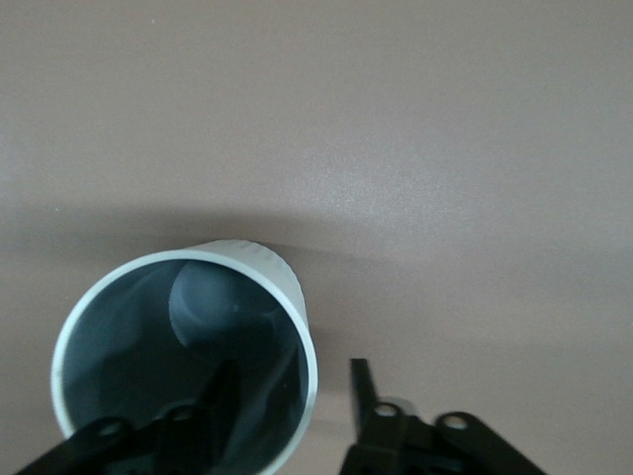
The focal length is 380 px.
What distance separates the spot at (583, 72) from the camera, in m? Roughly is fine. 0.21 meters
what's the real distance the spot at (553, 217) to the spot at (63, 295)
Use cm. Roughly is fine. 27 centimeters
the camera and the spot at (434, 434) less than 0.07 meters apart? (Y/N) N
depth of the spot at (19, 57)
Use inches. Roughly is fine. 8 inches
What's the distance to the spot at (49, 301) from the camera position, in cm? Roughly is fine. 20 centimeters
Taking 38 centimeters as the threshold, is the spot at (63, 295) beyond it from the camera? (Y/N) N
